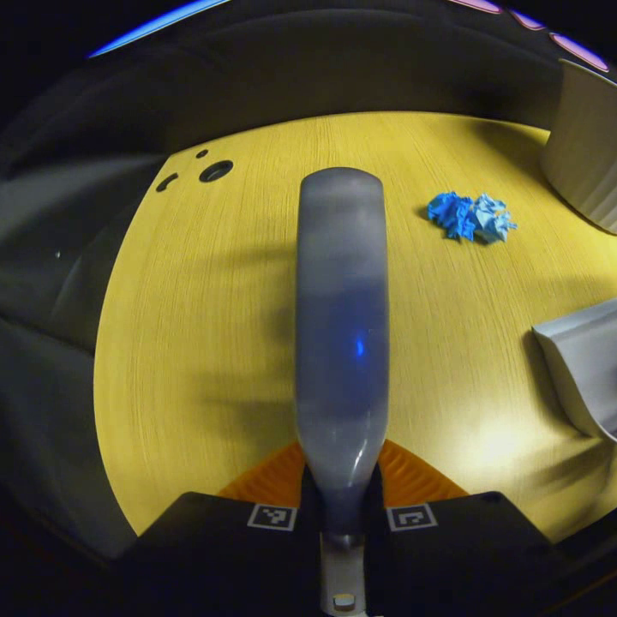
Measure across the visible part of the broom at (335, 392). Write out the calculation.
Real size ≈ 3.9 cm
Opposite edges: (296, 392), (387, 392)
Apparent size = 387 − 296 = 91 px
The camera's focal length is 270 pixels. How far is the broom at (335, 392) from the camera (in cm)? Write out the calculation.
Depth = focal length × real size ÷ apparent size = 270 × 3.9 ÷ 91 = 11.6 cm
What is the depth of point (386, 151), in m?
0.316
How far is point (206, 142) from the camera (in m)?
0.386
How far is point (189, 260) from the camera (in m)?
0.273
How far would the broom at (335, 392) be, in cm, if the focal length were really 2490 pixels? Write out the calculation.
Depth = focal length × real size ÷ apparent size = 2490 × 3.9 ÷ 91 = 106.7 cm
